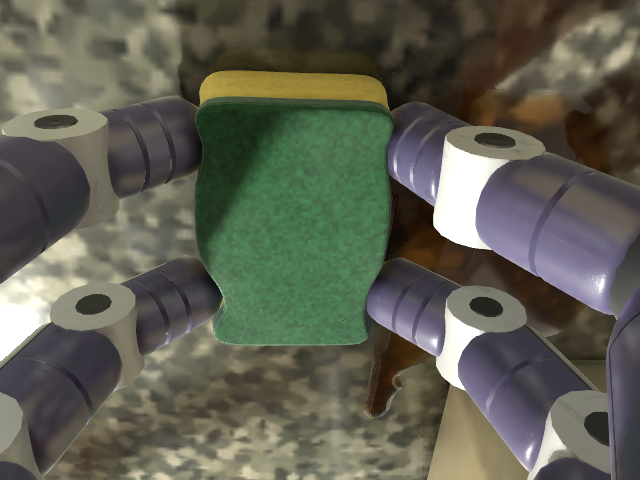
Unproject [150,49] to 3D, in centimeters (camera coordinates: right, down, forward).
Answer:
(-5.4, -6.1, 18.6)

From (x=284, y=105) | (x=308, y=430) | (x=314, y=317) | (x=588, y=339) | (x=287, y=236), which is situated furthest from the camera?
(x=308, y=430)

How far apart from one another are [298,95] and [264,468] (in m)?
0.221

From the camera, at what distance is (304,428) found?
0.971ft

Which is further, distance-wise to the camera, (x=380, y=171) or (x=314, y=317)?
(x=314, y=317)

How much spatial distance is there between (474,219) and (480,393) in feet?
0.181

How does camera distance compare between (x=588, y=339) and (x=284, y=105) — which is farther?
(x=588, y=339)

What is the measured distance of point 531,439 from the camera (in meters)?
0.152

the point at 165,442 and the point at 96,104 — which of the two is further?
the point at 165,442

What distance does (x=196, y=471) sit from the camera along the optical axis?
12.36 inches

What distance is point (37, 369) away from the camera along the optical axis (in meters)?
0.154

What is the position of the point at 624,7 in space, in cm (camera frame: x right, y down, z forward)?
(9.6, -7.3, 18.3)

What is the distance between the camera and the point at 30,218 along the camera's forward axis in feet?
0.419

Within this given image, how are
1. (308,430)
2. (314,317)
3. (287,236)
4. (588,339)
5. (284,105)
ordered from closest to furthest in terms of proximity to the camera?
(284,105), (287,236), (314,317), (588,339), (308,430)

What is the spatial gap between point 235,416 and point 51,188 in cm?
18.5

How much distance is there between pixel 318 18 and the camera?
18.2 cm

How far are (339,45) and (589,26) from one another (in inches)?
3.17

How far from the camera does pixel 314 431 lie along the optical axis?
0.977ft

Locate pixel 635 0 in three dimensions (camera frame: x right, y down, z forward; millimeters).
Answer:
(99, -75, 182)

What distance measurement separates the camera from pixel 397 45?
187 mm

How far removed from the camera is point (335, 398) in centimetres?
28.4

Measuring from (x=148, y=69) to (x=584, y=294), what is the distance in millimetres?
147

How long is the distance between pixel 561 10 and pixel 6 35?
0.574 ft
